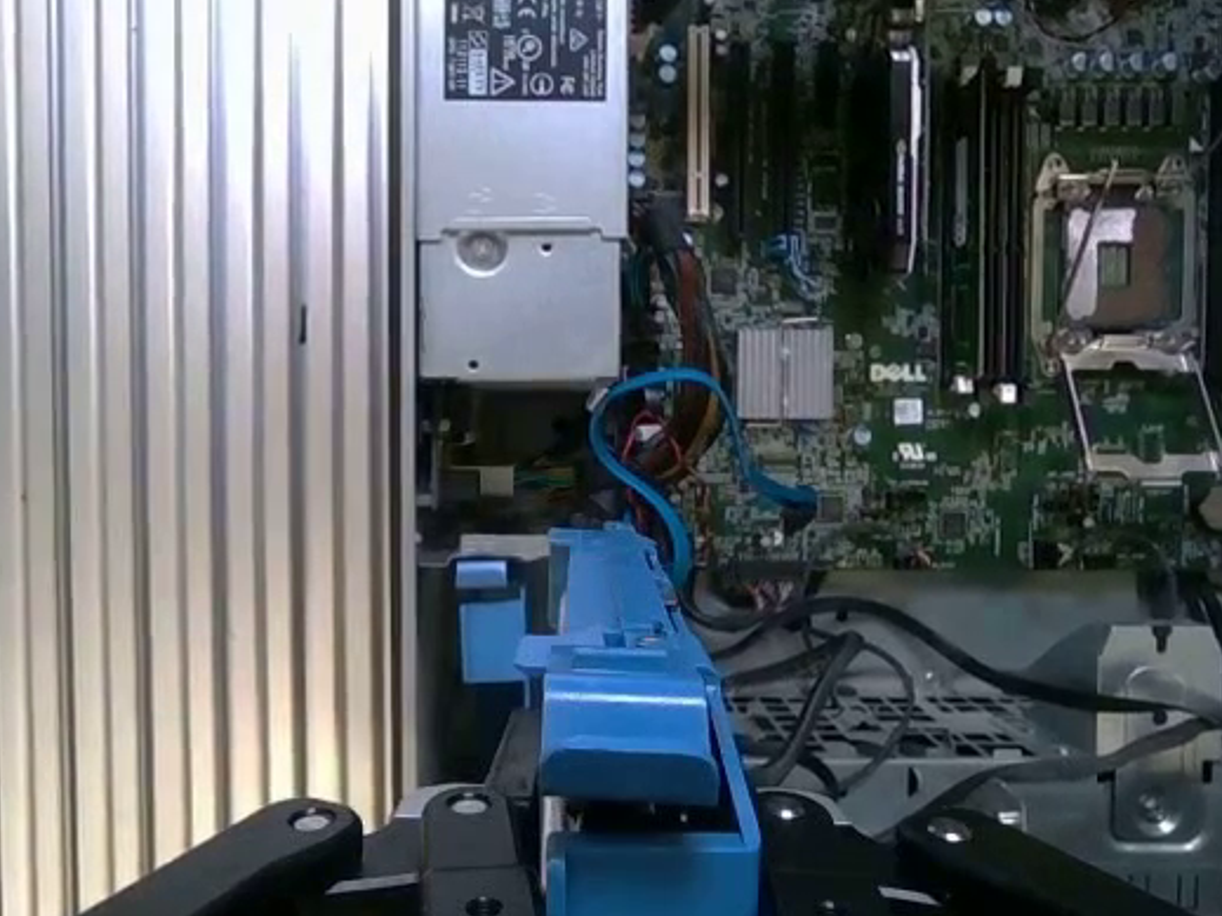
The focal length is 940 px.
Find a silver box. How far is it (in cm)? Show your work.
Pixel: (519, 175)
Edge pixels: (417, 133), (625, 133)
Size in the image = 625 − 417 = 208 px
Real size ≈ 6.4 cm
Depth = focal length × real size ÷ size in the image = 940 × 6.4 ÷ 208 = 28.9 cm
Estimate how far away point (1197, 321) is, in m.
0.428
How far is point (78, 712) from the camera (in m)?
0.453
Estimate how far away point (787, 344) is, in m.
0.428
